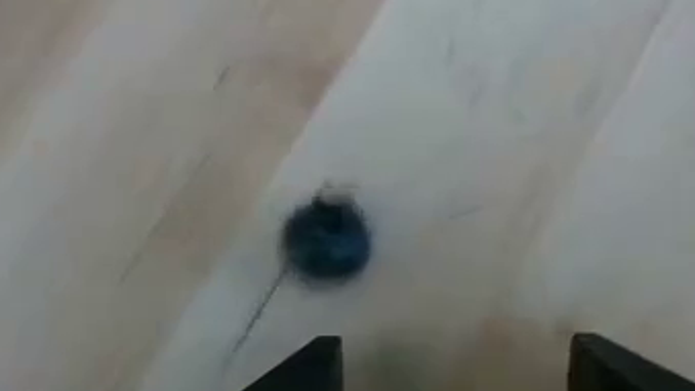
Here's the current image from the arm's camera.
- How far away from the viewer does the small dark berry at x=324, y=240 sit? [centimeters] Roughly is fine.
- About 11 cm
- How far away from the viewer does the point at x=318, y=211 sit? [centimeters] Roughly is fine.
- About 11 cm
- How far away from the viewer does the point at x=259, y=205 sit? [centimeters] Roughly is fine.
- About 12 cm
- How far away from the viewer does the point at x=148, y=54 sit? [centimeters] Roughly is fine.
- About 12 cm
